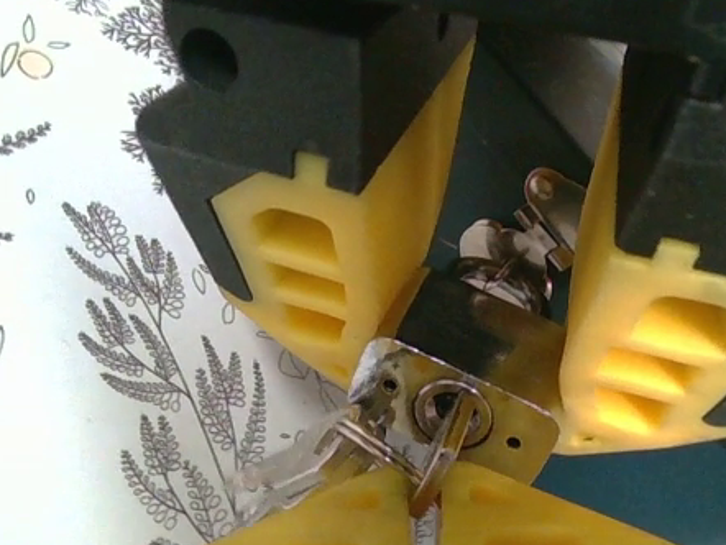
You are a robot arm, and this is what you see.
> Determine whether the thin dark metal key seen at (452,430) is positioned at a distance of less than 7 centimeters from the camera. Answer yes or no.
No
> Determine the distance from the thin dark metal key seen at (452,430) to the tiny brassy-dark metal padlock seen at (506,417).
Around 0.9 centimeters
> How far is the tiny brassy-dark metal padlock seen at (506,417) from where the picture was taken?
Around 9.4 centimeters
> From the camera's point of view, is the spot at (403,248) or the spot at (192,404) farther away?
The spot at (192,404)
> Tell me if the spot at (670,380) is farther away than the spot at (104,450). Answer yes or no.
No
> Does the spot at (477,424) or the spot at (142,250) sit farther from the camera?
The spot at (142,250)
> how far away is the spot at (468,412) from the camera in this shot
Around 9.2 centimeters
